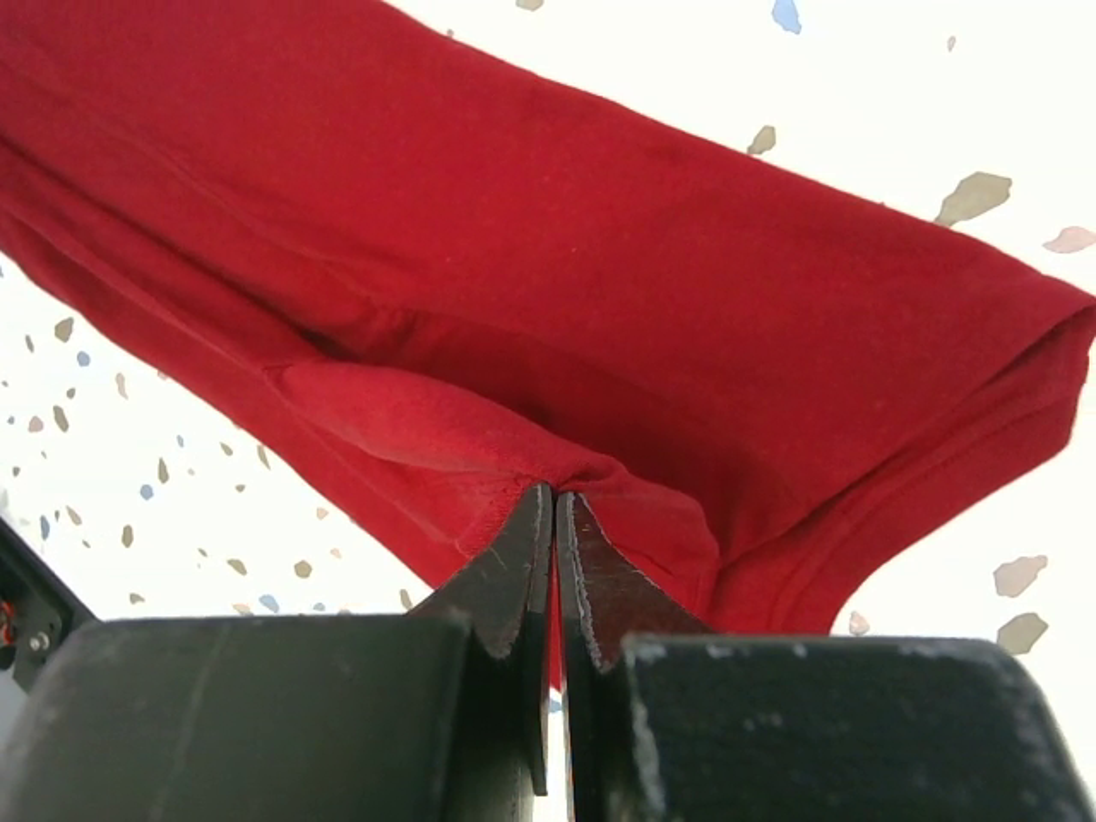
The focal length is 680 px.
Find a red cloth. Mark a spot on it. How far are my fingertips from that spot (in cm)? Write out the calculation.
Where the fingertips would meet: at (555, 503), depth ≈ 14.9 cm
Red cloth: at (463, 281), depth ≈ 31.1 cm
Ahead = object depth - fingertip depth = 31.1 - 14.9 = 16.2 cm
Right of the fingertips ≈ -4.4 cm
Down from the fingertips ≈ -8.2 cm
Total distance = √(ahead² + right² + down²) = √(16.2² + (-4.4)² + (-8.2)²) = 18.7 cm
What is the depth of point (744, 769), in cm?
3.0
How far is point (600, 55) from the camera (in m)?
0.27
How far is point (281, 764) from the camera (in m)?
0.03
